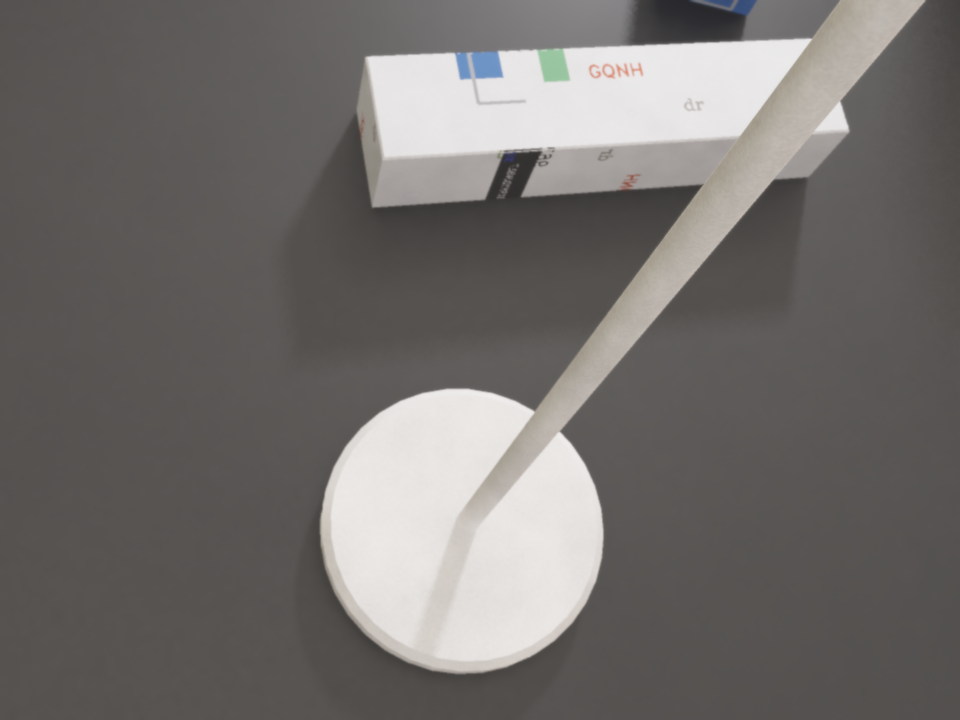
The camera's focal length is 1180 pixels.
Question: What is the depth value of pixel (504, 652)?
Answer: ~40.5 cm

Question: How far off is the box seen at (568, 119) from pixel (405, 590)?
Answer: ~18.8 cm

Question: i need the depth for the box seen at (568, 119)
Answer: ~45.5 cm

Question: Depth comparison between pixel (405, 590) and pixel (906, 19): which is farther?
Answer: pixel (405, 590)

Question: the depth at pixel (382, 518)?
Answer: ~41.4 cm

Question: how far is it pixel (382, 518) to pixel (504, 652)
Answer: ~6.2 cm

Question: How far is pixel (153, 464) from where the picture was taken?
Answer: ~41.9 cm

